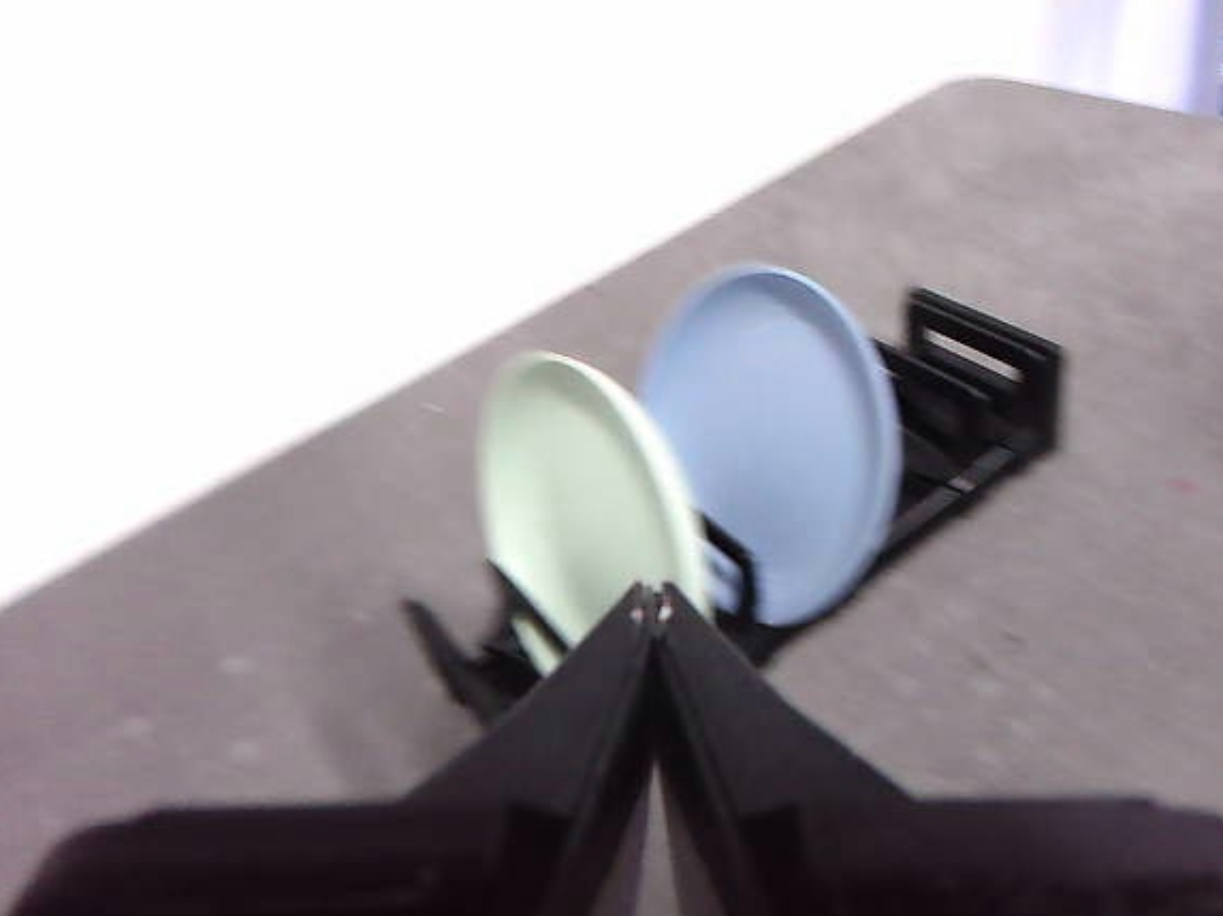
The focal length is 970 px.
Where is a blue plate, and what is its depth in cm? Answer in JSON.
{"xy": [767, 387], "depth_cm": 56.2}
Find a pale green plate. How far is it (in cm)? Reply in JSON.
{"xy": [585, 504], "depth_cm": 52.6}
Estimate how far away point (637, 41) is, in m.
0.855
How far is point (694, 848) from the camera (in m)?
0.094
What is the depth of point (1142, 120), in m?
0.932
